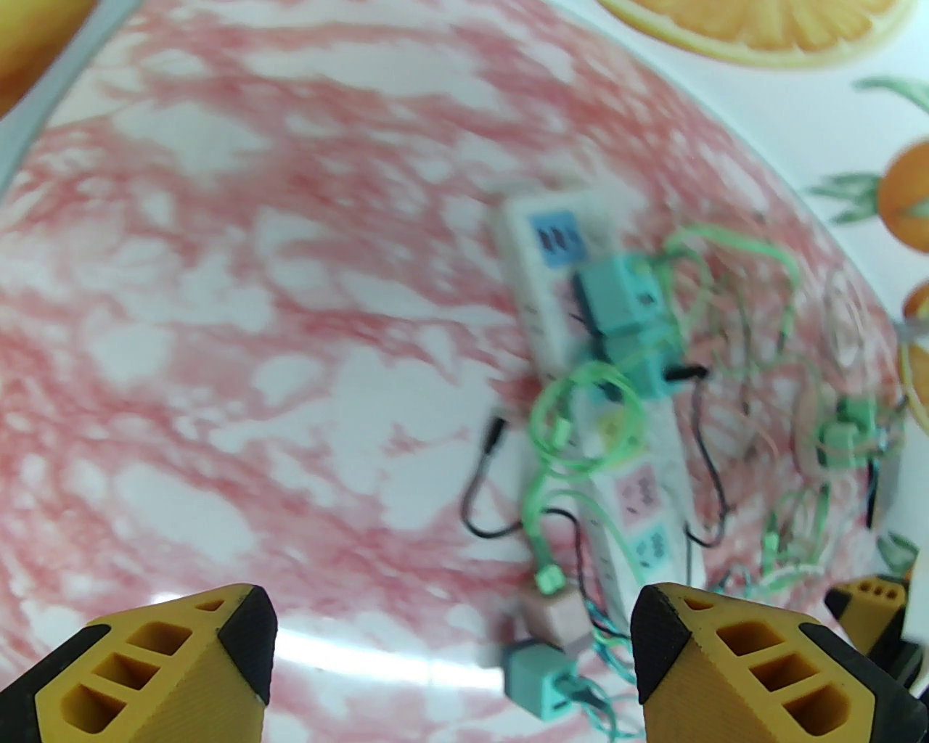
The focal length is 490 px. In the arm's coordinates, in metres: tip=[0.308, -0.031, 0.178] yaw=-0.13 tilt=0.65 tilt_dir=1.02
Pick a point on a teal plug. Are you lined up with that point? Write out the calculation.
Teal plug: pixel (533, 667)
Spot straight below the gripper: (328, 492)
Gap right in the image: about 0.103 m
Gap up in the image: about -0.102 m
Image right, in the arm's axes = (cos(yaw), sin(yaw)) = (cos(-0.13), sin(-0.13)) = (0.992, -0.130)
Image up, in the arm's axes = (-sin(yaw), cos(yaw)) = (0.130, 0.992)
Move = gap right * image right + gap up * image up = 0.103 * (0.992, -0.130) + (-0.102) * (0.130, 0.992) = (0.089, -0.115) m
Goal = tip + move = (0.308, -0.031) + (0.089, -0.115) = (0.397, -0.146) m
Length of the move = sqrt(0.089^2 + (-0.115)^2) = 0.145 m
Lined up (within 0.02 m)? 0.145 >= 0.02, so no
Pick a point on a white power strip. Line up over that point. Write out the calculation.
White power strip: pixel (546, 233)
Spot straight below the gripper: (328, 492)
Gap right in the image: about 0.119 m
Gap up in the image: about 0.150 m
Image right, in the arm's axes = (cos(yaw), sin(yaw)) = (cos(-0.13), sin(-0.13)) = (0.992, -0.130)
Image up, in the arm's axes = (-sin(yaw), cos(yaw)) = (0.130, 0.992)
Move = gap right * image right + gap up * image up = 0.119 * (0.992, -0.130) + 0.150 * (0.130, 0.992) = (0.138, 0.133) m
Goal = tip + move = (0.308, -0.031) + (0.138, 0.133) = (0.446, 0.102) m
Length of the move = sqrt(0.138^2 + 0.133^2) = 0.192 m
Lined up already (within 0.02 m)? 0.192 >= 0.02, so no
